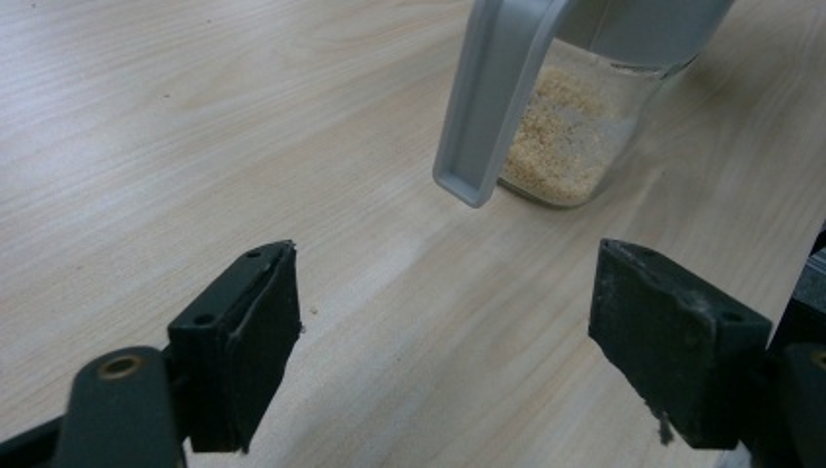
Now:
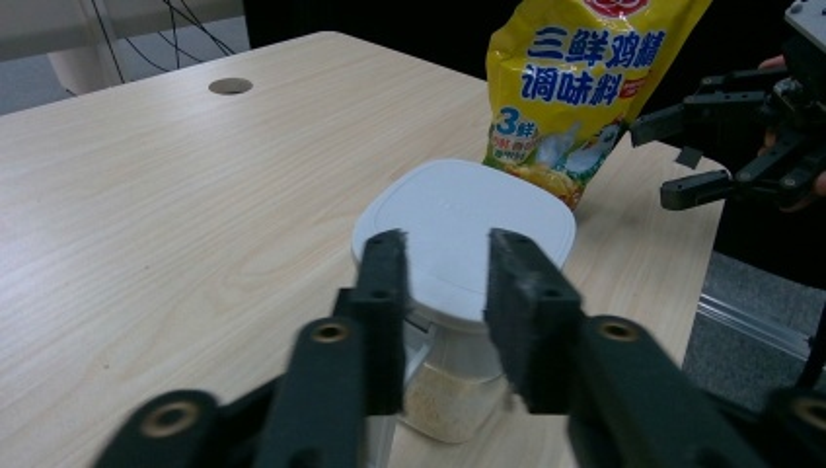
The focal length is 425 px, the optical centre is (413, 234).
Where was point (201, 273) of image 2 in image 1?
[268, 33]
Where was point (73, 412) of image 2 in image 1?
[133, 127]
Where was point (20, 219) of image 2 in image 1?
out of view
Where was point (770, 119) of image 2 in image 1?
out of view
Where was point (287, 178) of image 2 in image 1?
out of view
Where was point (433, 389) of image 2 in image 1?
[560, 104]
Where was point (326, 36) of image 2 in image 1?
out of view
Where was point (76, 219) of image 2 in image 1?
out of view
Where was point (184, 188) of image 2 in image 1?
out of view
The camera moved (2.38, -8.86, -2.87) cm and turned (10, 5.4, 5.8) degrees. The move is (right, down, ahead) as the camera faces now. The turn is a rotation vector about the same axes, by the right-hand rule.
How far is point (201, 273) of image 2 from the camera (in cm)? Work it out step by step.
Match in image 1: (268, 33)
Lens distortion: small
Without the rotation = (268, 33) rotated by (-10, -5.4, -5.8) degrees = (217, 129)
Parallax in y = 129 - 273 = -144 px
Pixels from centre = 129 - 234 = -105 px
Depth = (focal length * move down - pixels from centre * move ahead) / parallax = (425 * (-8.86) - (-105) * (-2.87)) / (-144) = (-3765.5 - 301.35) / (-144) = -4066.85 / (-144) = 28.2 cm
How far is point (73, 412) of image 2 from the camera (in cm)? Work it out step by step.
Match in image 1: (133, 127)
Lens distortion: small
Without the rotation = (133, 127) rotated by (-10, -5.4, -5.8) degrees = (73, 230)
Parallax in y = 230 - 412 = -182 px
Pixels from centre = 230 - 234 = -4 px
Depth = (focal length * move down - pixels from centre * move ahead) / parallax = (425 * (-8.86) - (-4) * (-2.87)) / (-182) = (-3765.5 - 11.48) / (-182) = -3776.98 / (-182) = 20.8 cm
